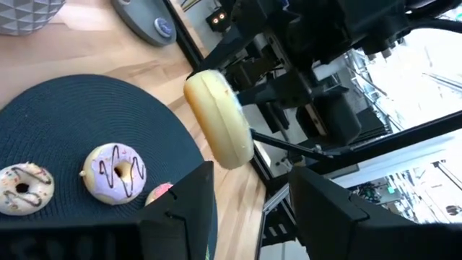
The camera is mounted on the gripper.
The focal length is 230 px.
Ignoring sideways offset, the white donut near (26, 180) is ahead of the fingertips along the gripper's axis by 0.098 m.
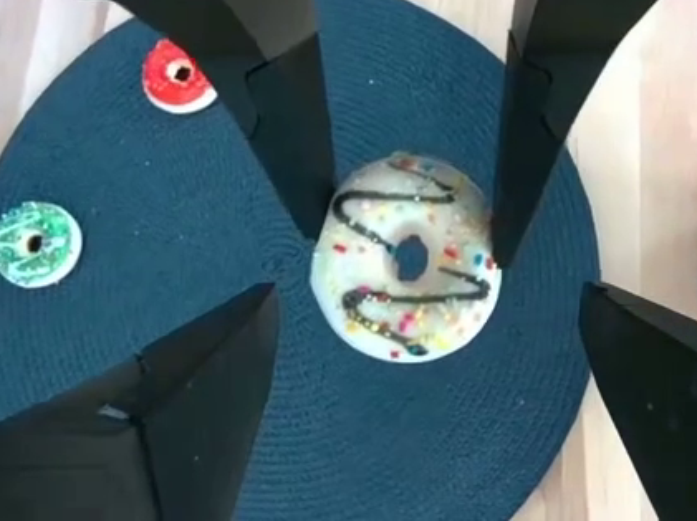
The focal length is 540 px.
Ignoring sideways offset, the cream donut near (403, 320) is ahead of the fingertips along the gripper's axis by 0.012 m.
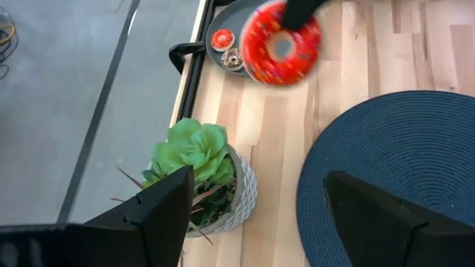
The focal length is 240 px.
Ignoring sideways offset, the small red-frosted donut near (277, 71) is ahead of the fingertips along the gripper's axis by 0.045 m.
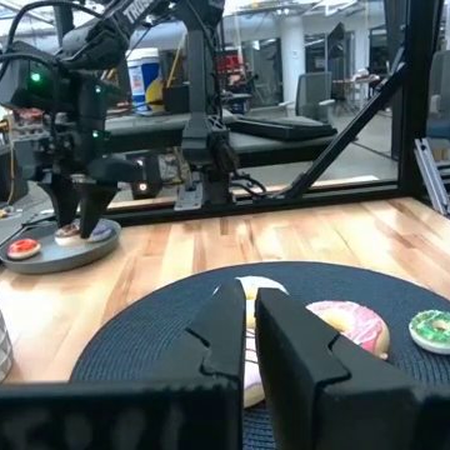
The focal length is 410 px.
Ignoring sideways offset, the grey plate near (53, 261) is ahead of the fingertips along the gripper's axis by 0.356 m.
